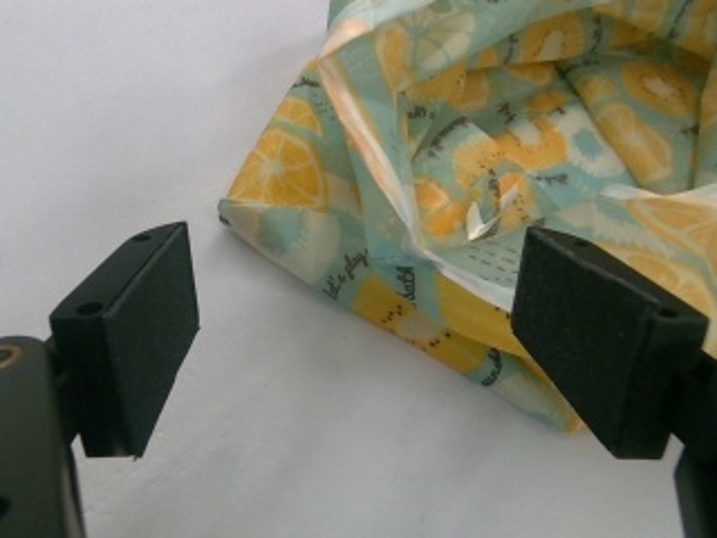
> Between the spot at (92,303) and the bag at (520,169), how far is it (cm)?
17.5
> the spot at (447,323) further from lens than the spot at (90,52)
No.
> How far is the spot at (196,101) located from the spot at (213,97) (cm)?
0.9
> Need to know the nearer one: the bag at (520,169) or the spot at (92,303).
spot at (92,303)
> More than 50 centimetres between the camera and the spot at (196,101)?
No.
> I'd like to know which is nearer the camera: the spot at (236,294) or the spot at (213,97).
spot at (236,294)
